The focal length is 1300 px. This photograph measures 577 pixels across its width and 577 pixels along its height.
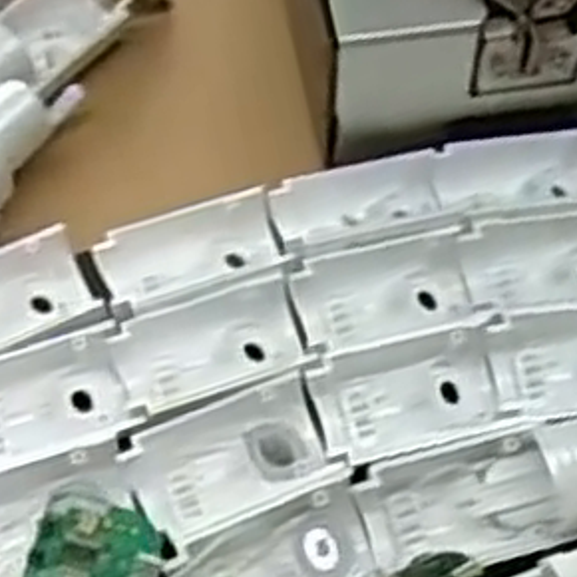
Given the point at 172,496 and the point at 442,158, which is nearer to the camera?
the point at 172,496

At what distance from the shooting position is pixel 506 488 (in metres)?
0.372

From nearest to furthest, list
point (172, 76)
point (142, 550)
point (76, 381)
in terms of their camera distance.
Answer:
point (142, 550) → point (76, 381) → point (172, 76)

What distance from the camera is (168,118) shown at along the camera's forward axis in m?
0.497

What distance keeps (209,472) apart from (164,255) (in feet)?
0.248

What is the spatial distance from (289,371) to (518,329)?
75 millimetres

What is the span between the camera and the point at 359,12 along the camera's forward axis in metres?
0.402

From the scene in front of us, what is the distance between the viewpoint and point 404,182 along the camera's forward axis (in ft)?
1.439

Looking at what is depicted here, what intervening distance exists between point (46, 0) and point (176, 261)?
0.420ft

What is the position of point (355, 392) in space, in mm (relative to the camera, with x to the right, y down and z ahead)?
(21, 32, 406)

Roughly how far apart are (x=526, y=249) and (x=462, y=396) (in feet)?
0.180

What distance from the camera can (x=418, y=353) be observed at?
1.310ft

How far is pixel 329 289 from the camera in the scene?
1.387 feet

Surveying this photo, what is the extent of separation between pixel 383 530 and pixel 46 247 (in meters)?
0.141

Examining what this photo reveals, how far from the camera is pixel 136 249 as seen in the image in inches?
16.83

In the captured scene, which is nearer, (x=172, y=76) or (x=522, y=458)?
(x=522, y=458)

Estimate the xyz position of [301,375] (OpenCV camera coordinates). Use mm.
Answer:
(4, 26, 398)

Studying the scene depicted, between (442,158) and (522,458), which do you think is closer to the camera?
(522,458)

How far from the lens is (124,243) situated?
16.74 inches

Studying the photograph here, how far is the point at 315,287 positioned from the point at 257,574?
9.3 cm

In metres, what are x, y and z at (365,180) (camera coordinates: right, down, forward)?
(0.026, -0.036, 0.437)

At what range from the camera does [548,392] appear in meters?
0.407

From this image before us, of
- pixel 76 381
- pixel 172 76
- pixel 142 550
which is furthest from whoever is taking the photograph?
pixel 172 76
